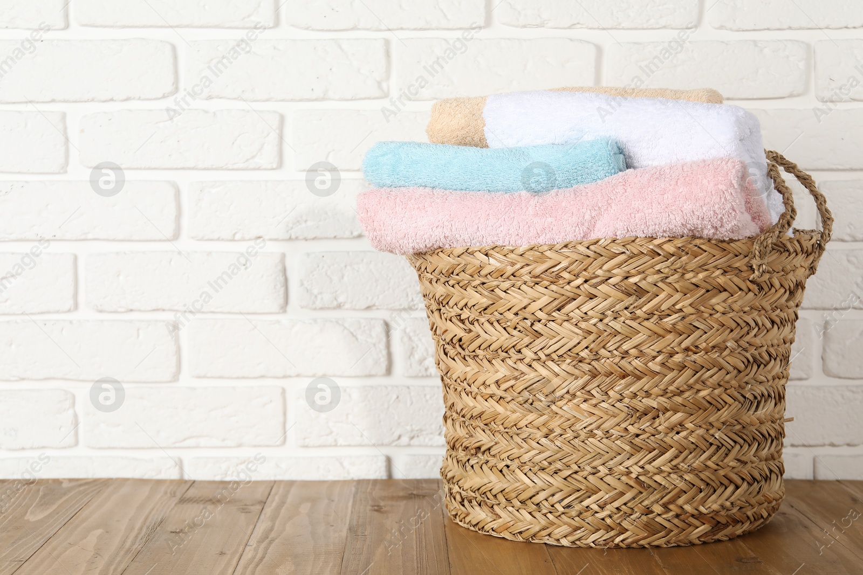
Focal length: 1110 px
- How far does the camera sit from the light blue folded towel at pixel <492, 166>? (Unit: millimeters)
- 1021 mm
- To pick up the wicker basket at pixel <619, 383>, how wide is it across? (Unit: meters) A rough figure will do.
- 0.33 m
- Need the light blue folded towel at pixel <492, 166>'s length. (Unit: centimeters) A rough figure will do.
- 24 cm
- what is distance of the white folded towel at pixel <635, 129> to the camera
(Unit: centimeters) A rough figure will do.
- 102 cm
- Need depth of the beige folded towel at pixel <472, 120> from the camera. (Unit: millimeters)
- 1106 mm
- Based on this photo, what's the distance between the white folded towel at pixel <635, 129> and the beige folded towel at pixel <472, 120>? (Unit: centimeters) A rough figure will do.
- 17 cm
